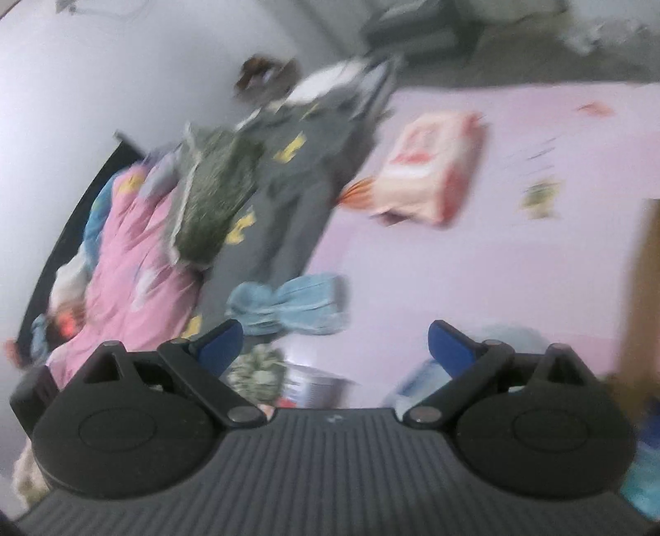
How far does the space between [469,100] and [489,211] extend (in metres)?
0.255

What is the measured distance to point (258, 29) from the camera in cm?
199.1

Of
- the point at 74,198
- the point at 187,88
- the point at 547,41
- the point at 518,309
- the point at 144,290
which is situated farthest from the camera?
the point at 187,88

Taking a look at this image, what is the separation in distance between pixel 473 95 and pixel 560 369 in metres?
0.536

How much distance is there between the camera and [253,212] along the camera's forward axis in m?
0.480

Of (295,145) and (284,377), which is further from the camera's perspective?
(295,145)

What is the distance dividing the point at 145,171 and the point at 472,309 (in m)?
1.110

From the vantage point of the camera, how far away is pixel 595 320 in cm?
20.3

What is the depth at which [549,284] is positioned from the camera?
25.0 centimetres

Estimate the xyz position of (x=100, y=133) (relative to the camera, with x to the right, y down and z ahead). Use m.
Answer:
(-1.756, -0.895, 1.673)

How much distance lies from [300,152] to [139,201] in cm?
64.6

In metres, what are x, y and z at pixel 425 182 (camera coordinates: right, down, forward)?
(0.107, -0.084, 0.352)

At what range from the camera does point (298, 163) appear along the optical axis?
505 mm

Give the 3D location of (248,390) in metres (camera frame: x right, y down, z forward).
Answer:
(-0.111, 0.176, 0.357)

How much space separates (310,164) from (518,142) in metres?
0.324

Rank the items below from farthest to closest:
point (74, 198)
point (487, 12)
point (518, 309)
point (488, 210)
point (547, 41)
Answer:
point (74, 198), point (487, 12), point (547, 41), point (488, 210), point (518, 309)

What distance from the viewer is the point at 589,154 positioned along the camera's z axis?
0.275 m

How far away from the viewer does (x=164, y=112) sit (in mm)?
2004

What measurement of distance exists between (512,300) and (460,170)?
0.590ft

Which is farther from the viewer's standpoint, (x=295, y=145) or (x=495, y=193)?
(x=295, y=145)

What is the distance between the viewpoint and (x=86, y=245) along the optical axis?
0.959m

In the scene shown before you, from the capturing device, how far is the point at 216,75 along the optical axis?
2.198 meters

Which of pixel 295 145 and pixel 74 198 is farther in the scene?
pixel 74 198
